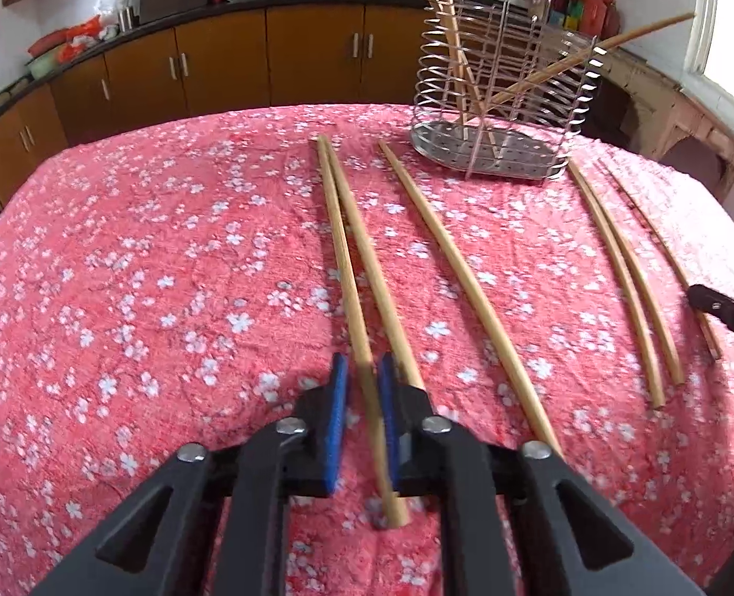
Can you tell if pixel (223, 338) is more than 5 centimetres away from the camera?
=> Yes
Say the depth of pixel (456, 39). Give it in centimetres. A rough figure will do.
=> It's roughly 16 centimetres from the lens.
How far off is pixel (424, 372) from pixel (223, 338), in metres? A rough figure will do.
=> ~0.09 metres
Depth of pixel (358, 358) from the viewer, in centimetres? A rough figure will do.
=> I'd estimate 13 centimetres.
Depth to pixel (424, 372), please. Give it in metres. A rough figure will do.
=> Somewhere near 0.13 metres.
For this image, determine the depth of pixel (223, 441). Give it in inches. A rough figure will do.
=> Pixel (223, 441) sits about 4 inches away.
